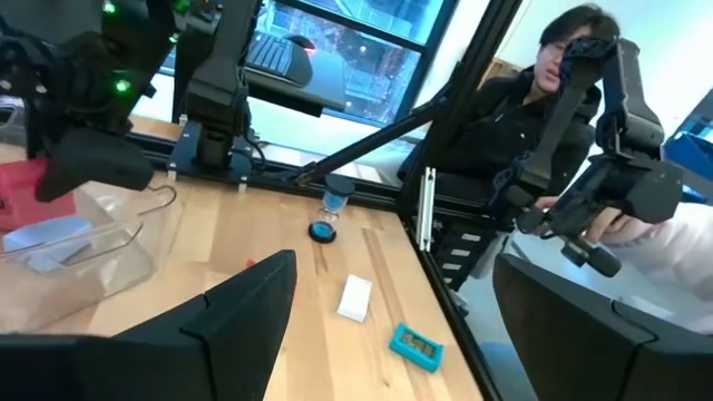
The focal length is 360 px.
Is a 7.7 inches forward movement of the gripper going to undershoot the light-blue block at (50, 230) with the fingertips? Yes.
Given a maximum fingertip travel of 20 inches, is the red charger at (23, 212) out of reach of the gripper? No.
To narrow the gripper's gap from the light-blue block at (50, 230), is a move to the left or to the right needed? Left.
